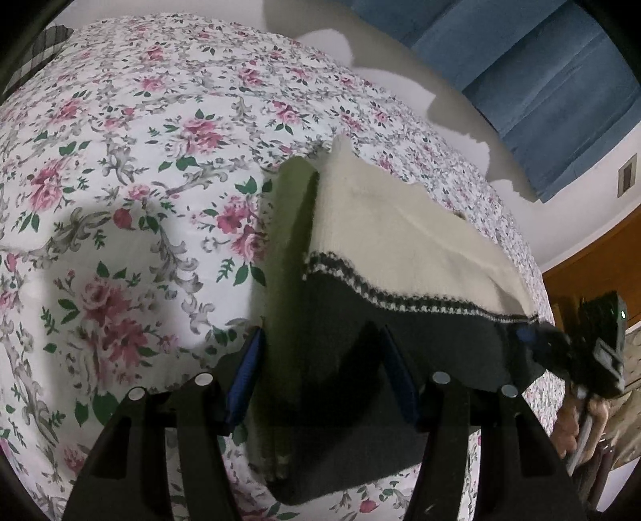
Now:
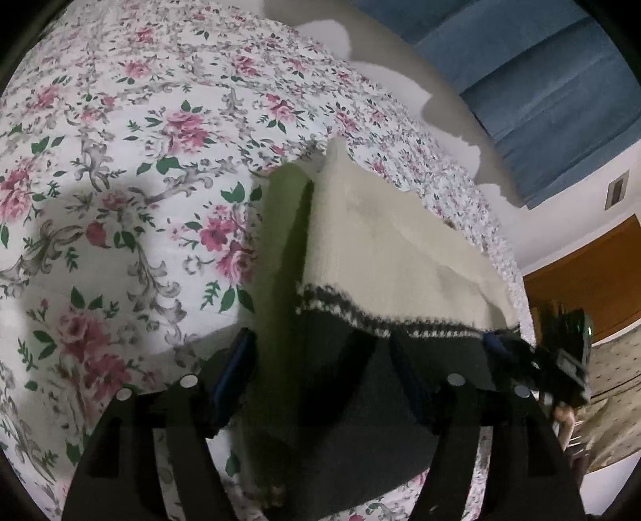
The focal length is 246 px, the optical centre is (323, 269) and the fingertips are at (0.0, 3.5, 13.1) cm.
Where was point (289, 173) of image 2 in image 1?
[296, 165]
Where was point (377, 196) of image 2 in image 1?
[382, 186]
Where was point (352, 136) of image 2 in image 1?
[357, 136]
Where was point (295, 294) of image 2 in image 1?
[302, 264]
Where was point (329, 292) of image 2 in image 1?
[332, 258]
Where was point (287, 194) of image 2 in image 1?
[294, 184]
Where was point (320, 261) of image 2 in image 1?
[324, 233]
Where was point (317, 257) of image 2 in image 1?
[321, 230]
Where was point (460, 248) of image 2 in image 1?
[471, 238]
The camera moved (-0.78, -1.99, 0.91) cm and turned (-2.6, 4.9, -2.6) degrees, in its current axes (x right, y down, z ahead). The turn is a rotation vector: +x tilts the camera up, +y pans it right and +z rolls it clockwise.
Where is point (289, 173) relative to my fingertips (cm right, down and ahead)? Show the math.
Same point in image 1: (296, 165)
Lens distortion: too large to triangulate
Estimated depth ≈ 14.4 cm
Right of the camera ≈ -2.1 cm
Down from the camera ≈ -6.0 cm
From the fingertips = (right, down, depth) - fingertips = (-2.1, -6.0, 14.4) - (0.0, 3.5, 13.1) = (-2.1, -9.5, 1.3) cm
Between the fingers? no
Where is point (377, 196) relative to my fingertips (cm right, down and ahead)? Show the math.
Same point in image 1: (382, 186)
Lens distortion: too large to triangulate
Estimated depth ≈ 20.8 cm
Right of the camera ≈ 4.8 cm
Down from the camera ≈ -6.5 cm
From the fingertips = (right, down, depth) - fingertips = (4.8, -6.5, 20.8) - (0.0, 3.5, 13.1) = (4.8, -10.0, 7.7) cm
Between the fingers? no
